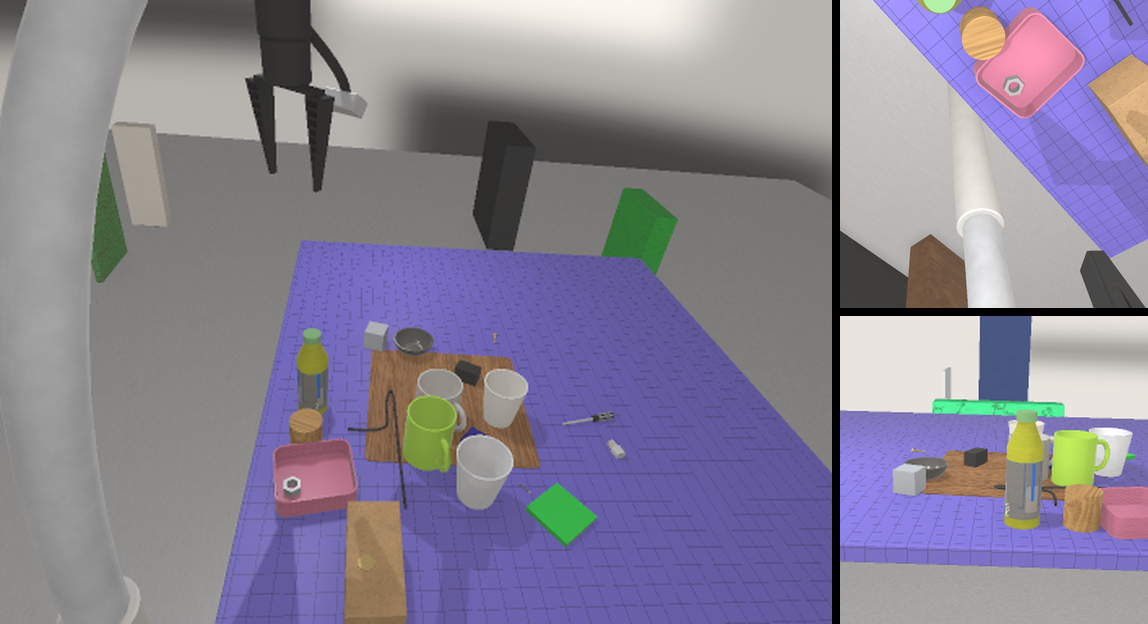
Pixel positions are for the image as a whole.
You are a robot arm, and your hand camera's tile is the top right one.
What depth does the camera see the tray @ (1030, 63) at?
The photo places the tray @ (1030, 63) at a depth of 0.542 m.

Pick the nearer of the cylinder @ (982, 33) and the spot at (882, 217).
When the cylinder @ (982, 33) and the spot at (882, 217) are compared by distance to the camera, the closer is the cylinder @ (982, 33).

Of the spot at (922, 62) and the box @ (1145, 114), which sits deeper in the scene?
When the spot at (922, 62) and the box @ (1145, 114) are compared by camera distance, the farther is the spot at (922, 62).

